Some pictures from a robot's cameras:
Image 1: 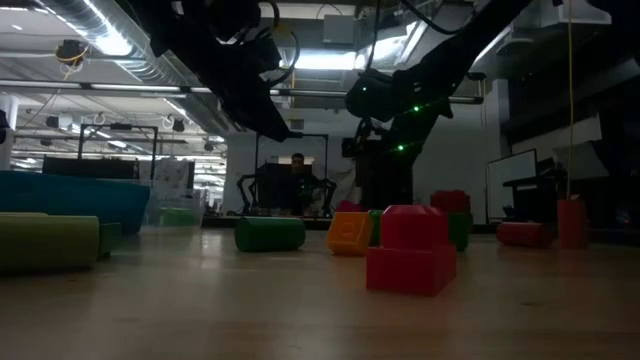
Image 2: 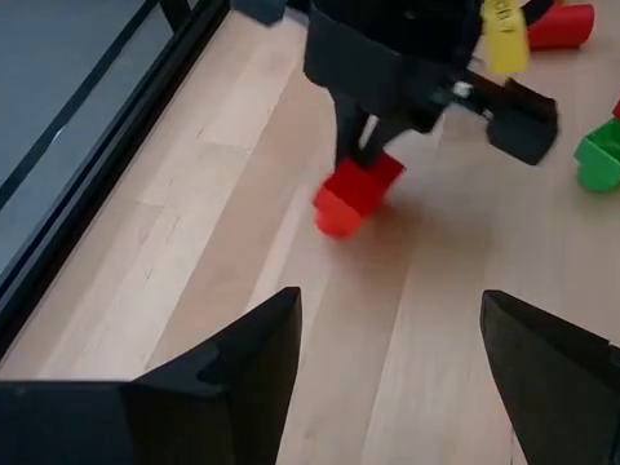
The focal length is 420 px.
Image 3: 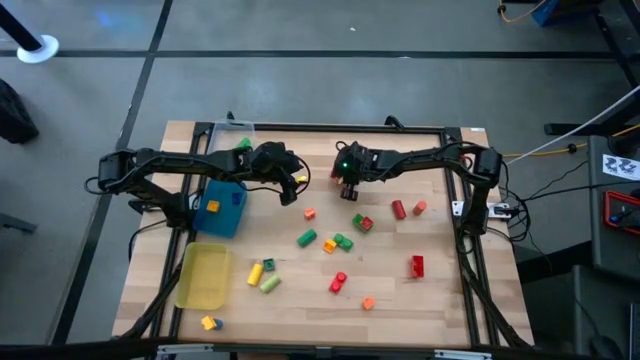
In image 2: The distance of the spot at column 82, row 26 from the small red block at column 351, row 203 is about 2.571 meters.
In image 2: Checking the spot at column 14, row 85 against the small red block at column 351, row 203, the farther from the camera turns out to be the spot at column 14, row 85.
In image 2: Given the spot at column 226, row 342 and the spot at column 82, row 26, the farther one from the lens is the spot at column 82, row 26.
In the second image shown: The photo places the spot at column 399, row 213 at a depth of 0.287 meters.
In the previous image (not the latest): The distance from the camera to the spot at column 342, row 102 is 0.239 meters.
